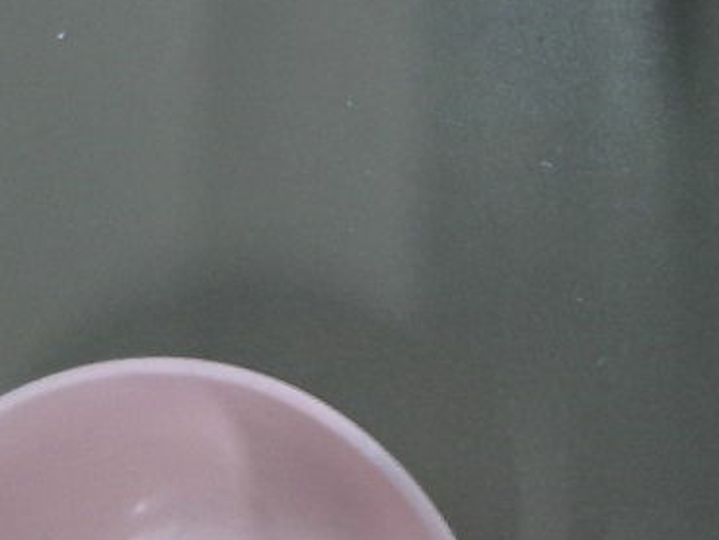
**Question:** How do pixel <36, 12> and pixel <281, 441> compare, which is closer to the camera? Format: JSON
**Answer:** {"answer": "pixel <281, 441>"}

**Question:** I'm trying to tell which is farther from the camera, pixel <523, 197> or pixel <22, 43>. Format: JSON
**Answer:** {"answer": "pixel <22, 43>"}

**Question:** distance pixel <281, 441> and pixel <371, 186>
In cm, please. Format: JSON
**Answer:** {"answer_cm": 7.0}

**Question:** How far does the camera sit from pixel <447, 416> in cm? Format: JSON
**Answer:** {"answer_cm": 21.6}

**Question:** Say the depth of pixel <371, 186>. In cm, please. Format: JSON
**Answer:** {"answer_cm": 23.3}

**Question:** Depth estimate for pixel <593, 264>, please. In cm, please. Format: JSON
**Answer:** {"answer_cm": 21.5}

